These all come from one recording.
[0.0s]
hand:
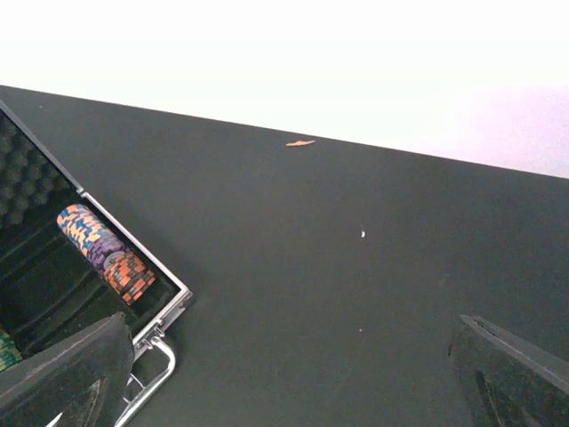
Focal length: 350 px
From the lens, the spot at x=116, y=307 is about 38 centimetres away.
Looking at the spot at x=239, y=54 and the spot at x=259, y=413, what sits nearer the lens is the spot at x=259, y=413.
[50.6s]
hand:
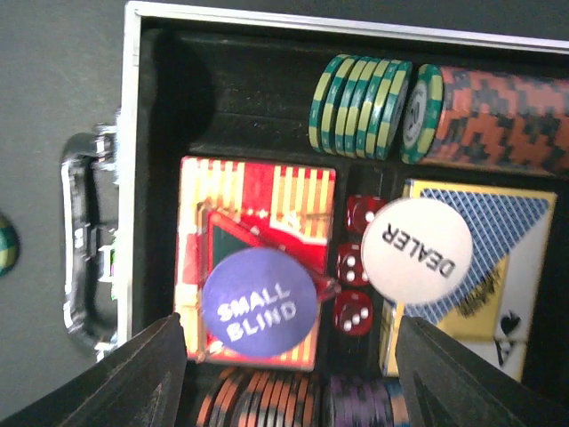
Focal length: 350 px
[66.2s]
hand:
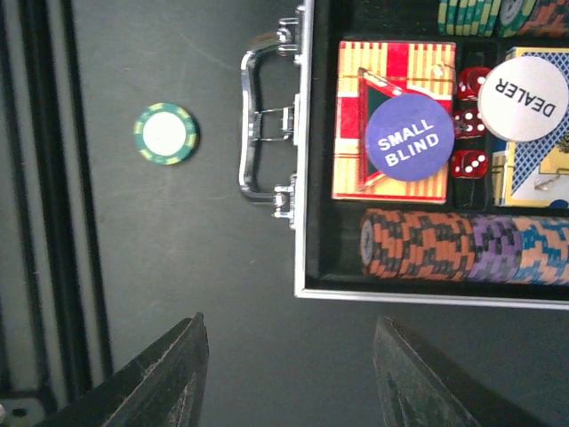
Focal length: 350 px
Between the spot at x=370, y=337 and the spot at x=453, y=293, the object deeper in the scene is the spot at x=370, y=337.
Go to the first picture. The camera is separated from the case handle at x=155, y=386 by 33 centimetres.
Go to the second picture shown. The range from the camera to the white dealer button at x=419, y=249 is 15 centimetres.
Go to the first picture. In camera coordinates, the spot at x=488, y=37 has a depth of 31 centimetres.
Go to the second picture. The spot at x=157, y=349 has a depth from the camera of 8 centimetres.
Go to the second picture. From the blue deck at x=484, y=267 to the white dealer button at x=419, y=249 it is 3 centimetres.
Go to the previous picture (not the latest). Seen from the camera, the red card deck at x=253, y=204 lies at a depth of 15 centimetres.
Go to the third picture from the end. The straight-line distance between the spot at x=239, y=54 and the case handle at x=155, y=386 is 37 centimetres.
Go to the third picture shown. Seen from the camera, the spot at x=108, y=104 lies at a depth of 23 centimetres.
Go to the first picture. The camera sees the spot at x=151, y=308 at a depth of 36 centimetres.
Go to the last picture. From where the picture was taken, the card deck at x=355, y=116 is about 20 centimetres away.
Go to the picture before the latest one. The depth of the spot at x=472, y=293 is 15 centimetres.
